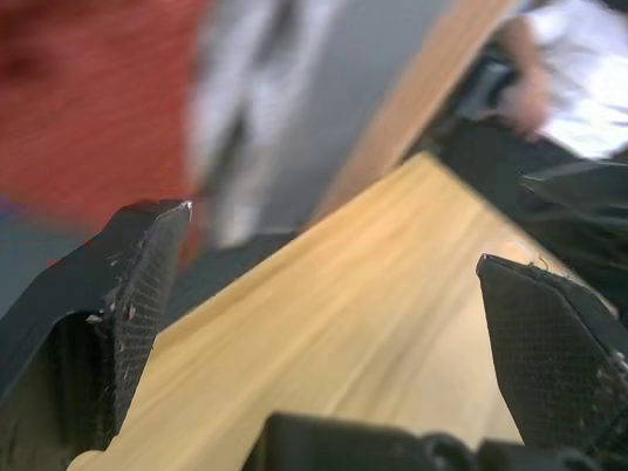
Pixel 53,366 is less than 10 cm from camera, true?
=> Yes.
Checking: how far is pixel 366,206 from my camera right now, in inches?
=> 17.7 in.
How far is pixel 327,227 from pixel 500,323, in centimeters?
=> 32.0 cm.
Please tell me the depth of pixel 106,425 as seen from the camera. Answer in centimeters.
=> 7.0 cm.
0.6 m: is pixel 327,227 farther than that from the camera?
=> No.
